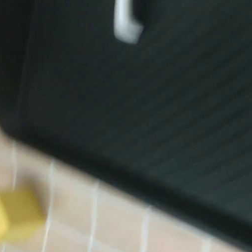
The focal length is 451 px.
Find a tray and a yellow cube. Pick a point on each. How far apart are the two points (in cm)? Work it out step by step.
Tray: at (195, 99), depth ~ 29.4 cm
Yellow cube: at (8, 214), depth ~ 37.5 cm
Difference in the image plane ~ 17.2 cm
Depth difference = 37.5 - 29.4 = 8.1 cm
Total distance = sqrt(difference in the image plane**2 + depth difference**2) = sqrt(17.2**2 + 8.1**2) = 19.0 cm
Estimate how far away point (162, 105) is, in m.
0.310
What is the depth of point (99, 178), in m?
0.346
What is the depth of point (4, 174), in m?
0.422
